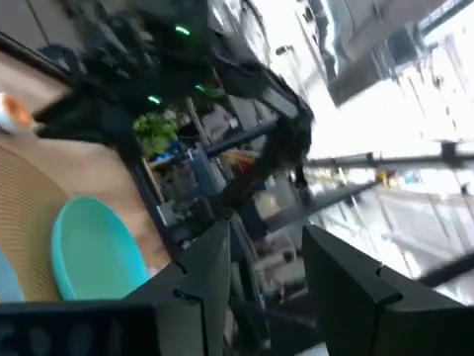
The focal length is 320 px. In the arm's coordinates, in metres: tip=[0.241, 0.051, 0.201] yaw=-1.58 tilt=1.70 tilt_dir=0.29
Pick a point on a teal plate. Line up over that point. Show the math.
Teal plate: pixel (99, 267)
Going straight down, the gripper lands: left of the image
Gap right in the image ≈ 0.011 m
Gap up in the image ≈ 0.332 m
Image right, in the arm's axes = (cos(yaw), sin(yaw)) = (cos(-1.58), sin(-1.58)) = (-0.009, -1.000)
Image up, in the arm's axes = (-sin(yaw), cos(yaw)) = (1.000, -0.009)
Move = gap right · image right + gap up · image up = 0.011 · (-0.009, -1.000) + 0.332 · (1.000, -0.009) = (0.332, -0.014) m
Target = tip + move = (0.241, 0.051) + (0.332, -0.014) = (0.573, 0.037) m
Distance to move = √(0.332² + (-0.014)²) = 0.332 m
Lined up to begin with (within 0.02 m)? 0.332 ≥ 0.02, so no
